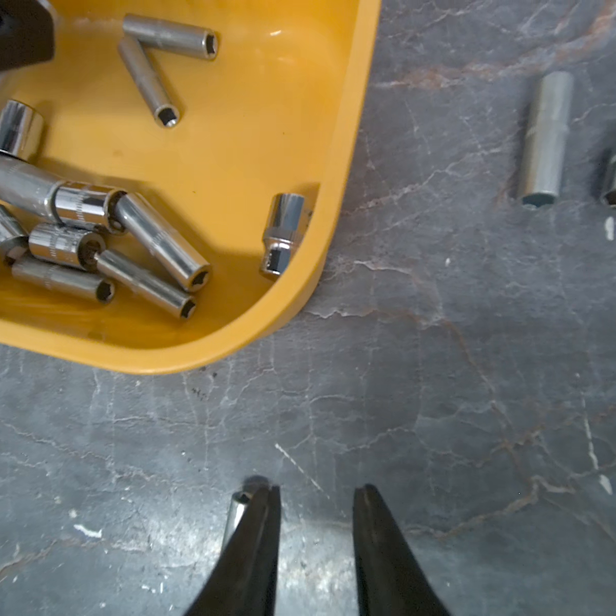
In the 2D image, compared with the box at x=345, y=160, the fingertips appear lower.
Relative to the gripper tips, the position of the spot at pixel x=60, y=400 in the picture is higher.
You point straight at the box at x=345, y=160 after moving 0.01 meters right and 0.08 meters up.
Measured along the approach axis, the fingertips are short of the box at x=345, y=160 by 0.03 meters.
